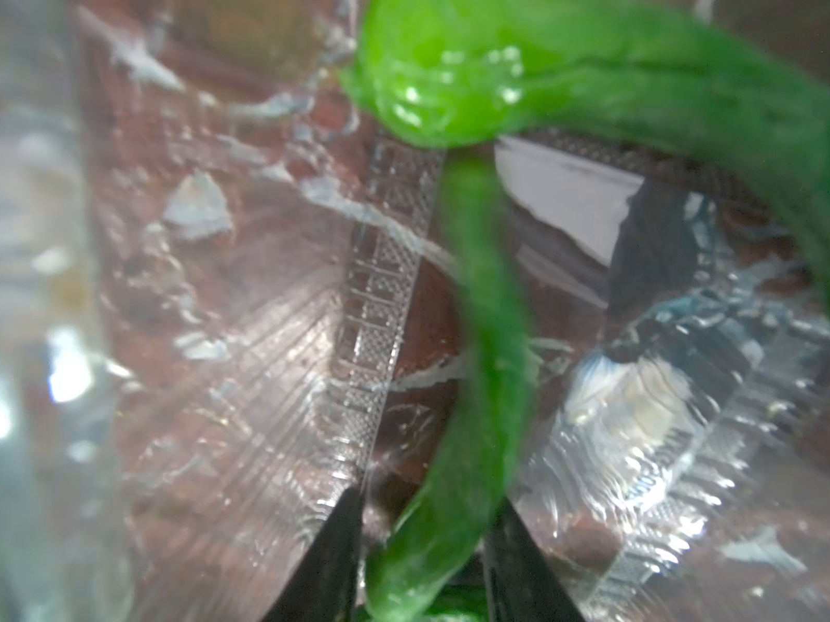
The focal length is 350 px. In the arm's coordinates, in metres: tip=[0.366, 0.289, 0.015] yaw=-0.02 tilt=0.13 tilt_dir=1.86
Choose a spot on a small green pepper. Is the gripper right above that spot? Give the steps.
Small green pepper: at (486, 350)
Where the gripper would land: (422, 504)
Offset right in the picture ~ 0.014 m
Offset up in the picture ~ 0.044 m
Picture right, in the arm's axes = (cos(yaw), sin(yaw)) = (cos(-0.02), sin(-0.02)) = (1.000, -0.020)
Picture up, in the arm's axes = (-sin(yaw), cos(yaw)) = (0.020, 1.000)
Move = offset right * picture right + offset up * picture up = 0.014 * (1.000, -0.020) + 0.044 * (0.020, 1.000) = (0.015, 0.044) m
New position = tip + move = (0.366, 0.289) + (0.015, 0.044) = (0.381, 0.333) m
Length of the move = sqrt(0.015**2 + 0.044**2) = 0.046 m
Lined up (within 0.02 m)? 0.046 >= 0.02, so no
